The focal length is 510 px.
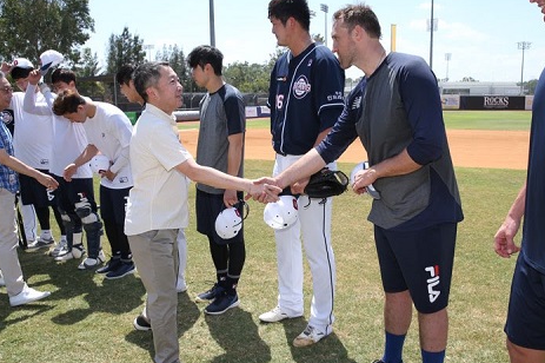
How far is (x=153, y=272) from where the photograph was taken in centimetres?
367

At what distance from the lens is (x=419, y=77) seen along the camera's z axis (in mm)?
2909

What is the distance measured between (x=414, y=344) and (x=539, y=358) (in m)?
1.82

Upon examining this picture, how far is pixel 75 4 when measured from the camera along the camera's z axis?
56.9 m

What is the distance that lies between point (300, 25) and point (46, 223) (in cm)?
526

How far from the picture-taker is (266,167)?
13.4 metres

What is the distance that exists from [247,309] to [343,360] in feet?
4.33

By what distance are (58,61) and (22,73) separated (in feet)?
1.53

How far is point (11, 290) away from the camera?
5303 mm

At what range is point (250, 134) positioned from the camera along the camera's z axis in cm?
2504

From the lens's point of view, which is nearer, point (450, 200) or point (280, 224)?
point (450, 200)

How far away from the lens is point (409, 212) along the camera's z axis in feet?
9.95

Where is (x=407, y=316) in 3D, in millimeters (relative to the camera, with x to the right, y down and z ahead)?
(926, 920, 3465)

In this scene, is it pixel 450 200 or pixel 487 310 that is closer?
pixel 450 200

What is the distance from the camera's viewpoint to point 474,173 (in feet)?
39.8

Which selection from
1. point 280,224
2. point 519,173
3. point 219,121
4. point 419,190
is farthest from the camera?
point 519,173

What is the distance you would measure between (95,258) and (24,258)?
1.27 metres

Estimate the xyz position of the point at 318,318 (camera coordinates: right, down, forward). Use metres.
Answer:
(0.39, 1.14, 4.27)

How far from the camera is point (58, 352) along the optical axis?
4.25 m

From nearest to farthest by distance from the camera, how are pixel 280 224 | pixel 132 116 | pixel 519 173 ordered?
pixel 280 224
pixel 519 173
pixel 132 116

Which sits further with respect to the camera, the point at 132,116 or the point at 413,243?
the point at 132,116

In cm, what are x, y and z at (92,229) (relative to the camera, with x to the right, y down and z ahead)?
(-222, 59, 649)

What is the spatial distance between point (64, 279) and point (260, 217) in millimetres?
3252
